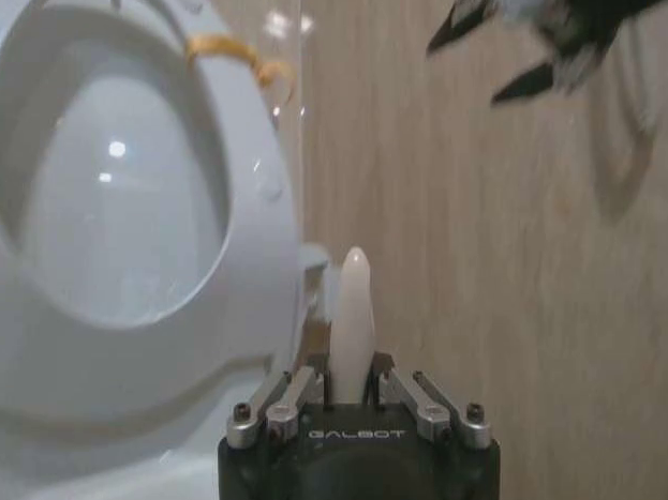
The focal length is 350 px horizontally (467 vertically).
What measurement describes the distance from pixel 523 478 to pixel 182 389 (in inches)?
18.77

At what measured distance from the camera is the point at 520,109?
1.804ft

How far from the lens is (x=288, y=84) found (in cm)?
48.3

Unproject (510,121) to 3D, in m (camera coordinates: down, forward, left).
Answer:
(-0.155, 0.559, -0.282)

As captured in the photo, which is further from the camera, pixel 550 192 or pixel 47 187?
pixel 550 192

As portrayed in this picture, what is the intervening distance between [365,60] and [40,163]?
670mm

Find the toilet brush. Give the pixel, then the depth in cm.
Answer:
(353, 305), 17.5 cm

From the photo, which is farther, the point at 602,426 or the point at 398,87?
the point at 398,87

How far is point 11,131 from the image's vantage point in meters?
0.329

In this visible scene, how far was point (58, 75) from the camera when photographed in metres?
0.376

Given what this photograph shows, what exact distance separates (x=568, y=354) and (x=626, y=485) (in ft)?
0.406

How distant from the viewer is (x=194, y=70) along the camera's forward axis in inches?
16.90

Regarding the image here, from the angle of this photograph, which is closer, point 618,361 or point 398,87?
point 618,361

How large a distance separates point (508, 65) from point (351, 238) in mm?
411

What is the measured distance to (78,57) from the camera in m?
0.394

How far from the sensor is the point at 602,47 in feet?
0.913

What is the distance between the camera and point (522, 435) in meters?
0.506

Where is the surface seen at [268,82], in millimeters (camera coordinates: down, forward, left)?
(-172, 480, 91)
